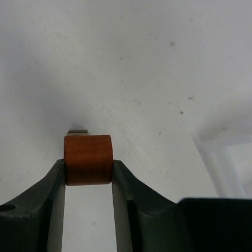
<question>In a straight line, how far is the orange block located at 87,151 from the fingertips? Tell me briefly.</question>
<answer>Close to 1 centimetre.</answer>
